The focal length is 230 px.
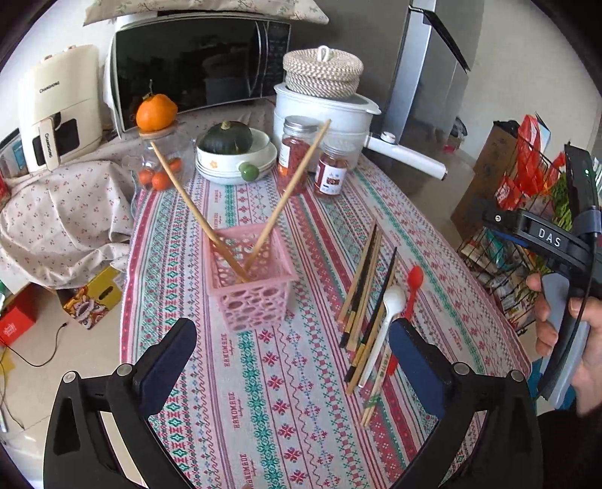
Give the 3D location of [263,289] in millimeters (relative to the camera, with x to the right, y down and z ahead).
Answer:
(-26, 30, 196)

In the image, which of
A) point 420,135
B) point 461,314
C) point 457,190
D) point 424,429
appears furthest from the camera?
point 457,190

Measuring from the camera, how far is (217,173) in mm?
397

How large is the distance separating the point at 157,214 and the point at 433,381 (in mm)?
436

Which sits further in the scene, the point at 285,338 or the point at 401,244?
the point at 401,244

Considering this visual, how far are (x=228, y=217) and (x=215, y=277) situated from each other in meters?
0.202

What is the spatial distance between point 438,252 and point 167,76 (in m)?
0.670

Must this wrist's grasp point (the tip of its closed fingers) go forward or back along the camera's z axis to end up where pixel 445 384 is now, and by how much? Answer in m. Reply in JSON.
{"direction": "back", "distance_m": 0.074}

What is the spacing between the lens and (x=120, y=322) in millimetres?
233

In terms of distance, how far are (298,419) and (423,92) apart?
2.600 ft

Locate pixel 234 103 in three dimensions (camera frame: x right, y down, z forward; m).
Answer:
(-0.165, -0.414, 0.524)

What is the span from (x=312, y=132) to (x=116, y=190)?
17.43 inches

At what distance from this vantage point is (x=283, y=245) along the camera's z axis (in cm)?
21.9

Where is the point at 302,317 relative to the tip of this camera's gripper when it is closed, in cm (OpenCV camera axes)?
(1.1, 4.4, 14.8)

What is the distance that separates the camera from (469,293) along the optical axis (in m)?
0.320

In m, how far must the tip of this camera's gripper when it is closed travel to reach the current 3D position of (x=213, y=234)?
0.125

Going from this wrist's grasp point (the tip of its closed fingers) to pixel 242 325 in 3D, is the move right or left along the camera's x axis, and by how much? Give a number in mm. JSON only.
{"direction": "left", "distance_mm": 56}

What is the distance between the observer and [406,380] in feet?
0.748

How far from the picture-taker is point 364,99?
441 mm

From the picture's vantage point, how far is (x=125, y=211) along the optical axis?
0.440m

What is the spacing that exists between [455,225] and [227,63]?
1260 millimetres

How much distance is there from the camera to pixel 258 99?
22.32 inches

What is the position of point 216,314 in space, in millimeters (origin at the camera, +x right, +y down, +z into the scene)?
(-95, 74, 266)

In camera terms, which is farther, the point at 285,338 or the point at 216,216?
the point at 216,216

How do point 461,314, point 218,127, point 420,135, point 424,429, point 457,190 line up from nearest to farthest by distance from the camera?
point 424,429 → point 461,314 → point 218,127 → point 420,135 → point 457,190

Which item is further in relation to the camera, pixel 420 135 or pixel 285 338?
pixel 420 135

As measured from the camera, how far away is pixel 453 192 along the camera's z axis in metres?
1.334
